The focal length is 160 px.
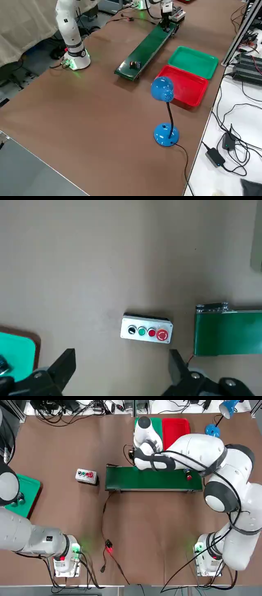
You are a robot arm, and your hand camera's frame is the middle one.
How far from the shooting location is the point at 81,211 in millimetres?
523

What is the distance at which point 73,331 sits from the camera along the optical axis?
1.972ft

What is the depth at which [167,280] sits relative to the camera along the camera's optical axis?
0.566m

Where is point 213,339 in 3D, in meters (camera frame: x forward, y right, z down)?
(0.538, 0.280, 0.133)

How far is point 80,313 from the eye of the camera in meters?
0.588

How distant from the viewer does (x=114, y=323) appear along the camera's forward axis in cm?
59.6

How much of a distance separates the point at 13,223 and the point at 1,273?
0.588 ft

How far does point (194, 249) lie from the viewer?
0.547m

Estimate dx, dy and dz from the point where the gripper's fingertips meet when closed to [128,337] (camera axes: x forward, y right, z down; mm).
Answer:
(375, -2, 74)

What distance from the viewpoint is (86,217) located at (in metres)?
0.526

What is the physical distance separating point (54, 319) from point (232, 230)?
706mm

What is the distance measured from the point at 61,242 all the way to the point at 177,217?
0.402 meters

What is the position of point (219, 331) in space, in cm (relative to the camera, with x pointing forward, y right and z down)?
(53.3, 29.6, 10.5)

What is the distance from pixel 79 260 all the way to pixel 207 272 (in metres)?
0.451

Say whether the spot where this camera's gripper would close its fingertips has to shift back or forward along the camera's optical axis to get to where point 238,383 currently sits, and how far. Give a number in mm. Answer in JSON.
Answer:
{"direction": "back", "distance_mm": 68}

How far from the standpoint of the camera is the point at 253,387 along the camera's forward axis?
64.7cm

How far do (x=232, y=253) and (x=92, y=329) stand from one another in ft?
1.870

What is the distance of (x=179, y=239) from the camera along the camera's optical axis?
1.774 ft

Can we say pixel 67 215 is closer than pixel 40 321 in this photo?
Yes

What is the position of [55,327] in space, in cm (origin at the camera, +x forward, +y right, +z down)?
(59.7, -28.6, 10.2)

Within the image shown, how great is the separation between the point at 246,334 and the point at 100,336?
20.27 inches

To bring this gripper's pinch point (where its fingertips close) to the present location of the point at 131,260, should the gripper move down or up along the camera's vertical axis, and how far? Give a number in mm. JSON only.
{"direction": "up", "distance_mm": 189}

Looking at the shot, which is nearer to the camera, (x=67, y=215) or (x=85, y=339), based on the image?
(x=67, y=215)

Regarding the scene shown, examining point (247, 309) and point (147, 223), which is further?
point (247, 309)

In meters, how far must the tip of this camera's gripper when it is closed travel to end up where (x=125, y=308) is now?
0.430
